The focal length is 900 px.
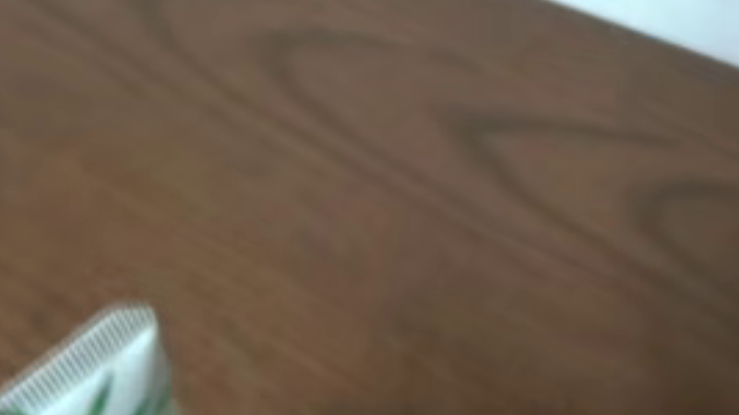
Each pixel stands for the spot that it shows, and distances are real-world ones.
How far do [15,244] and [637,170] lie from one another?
27.8 centimetres

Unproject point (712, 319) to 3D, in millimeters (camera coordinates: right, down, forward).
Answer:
(141, 46, 361)

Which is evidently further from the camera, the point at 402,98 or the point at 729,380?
the point at 402,98

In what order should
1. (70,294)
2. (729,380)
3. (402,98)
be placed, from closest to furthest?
(729,380)
(70,294)
(402,98)

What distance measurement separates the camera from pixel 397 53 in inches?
17.96

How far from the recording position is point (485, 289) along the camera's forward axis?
37.4 centimetres

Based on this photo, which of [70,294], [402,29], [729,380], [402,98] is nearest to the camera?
[729,380]

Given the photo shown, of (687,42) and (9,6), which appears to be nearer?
(687,42)

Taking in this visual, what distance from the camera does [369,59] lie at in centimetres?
45.4

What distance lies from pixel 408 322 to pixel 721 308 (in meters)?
0.130

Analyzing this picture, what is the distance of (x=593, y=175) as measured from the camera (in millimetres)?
406

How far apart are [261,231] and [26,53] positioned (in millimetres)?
170

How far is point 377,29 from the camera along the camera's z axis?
0.468m

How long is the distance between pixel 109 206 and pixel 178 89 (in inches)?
2.88

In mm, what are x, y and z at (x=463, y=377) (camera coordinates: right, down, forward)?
(37, 66, 351)

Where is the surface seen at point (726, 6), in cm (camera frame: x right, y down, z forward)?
(17.0, -9.6, 41.4)

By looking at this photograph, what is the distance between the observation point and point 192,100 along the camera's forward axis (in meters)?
0.442

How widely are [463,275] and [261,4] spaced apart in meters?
0.198

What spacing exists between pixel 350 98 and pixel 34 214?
15.3 centimetres

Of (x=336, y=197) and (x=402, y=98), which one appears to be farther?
(x=402, y=98)

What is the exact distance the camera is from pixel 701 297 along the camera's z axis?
36.7 centimetres

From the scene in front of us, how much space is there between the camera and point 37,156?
42.6cm

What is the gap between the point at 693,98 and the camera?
0.430 m
